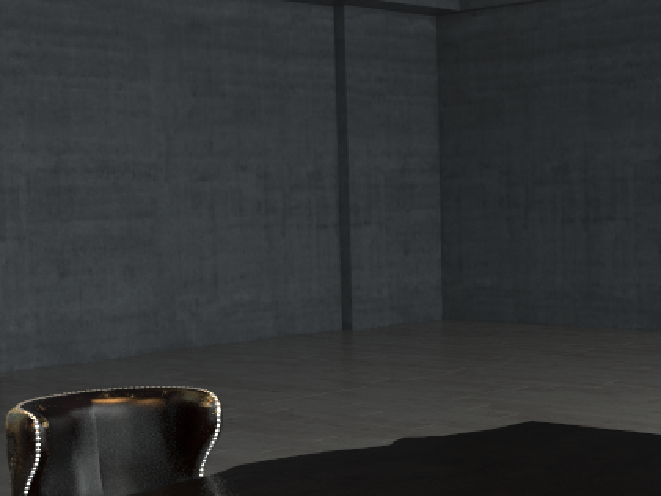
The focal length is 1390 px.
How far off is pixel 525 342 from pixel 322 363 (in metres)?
2.51

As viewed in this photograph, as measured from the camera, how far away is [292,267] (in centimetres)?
1607

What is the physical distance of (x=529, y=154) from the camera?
16.6 metres

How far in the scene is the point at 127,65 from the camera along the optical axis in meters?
14.2

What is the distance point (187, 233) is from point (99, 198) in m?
1.31

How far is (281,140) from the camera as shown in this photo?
1594 cm

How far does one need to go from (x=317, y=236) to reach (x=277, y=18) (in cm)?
254

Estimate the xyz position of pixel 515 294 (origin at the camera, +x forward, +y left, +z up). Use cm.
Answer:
(1684, -225, -56)

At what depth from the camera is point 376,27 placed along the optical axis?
16786 millimetres

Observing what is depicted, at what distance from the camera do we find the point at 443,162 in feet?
57.6

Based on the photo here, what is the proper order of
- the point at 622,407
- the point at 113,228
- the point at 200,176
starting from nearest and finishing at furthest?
the point at 622,407
the point at 113,228
the point at 200,176

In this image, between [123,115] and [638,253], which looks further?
[638,253]

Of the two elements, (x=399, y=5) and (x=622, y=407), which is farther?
(x=399, y=5)

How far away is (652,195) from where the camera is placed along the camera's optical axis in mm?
15429

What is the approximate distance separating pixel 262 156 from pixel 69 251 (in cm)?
290

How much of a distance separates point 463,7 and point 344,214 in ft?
9.69

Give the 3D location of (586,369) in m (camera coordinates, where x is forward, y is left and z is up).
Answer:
(12.16, -2.26, -1.07)

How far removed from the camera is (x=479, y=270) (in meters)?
17.2

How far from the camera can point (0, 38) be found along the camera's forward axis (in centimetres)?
1320

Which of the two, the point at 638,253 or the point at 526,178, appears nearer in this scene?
the point at 638,253

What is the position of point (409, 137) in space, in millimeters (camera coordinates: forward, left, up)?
(17216, -972, 1359)

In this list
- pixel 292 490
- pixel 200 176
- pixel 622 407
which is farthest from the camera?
pixel 200 176

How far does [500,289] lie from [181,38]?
5010 mm
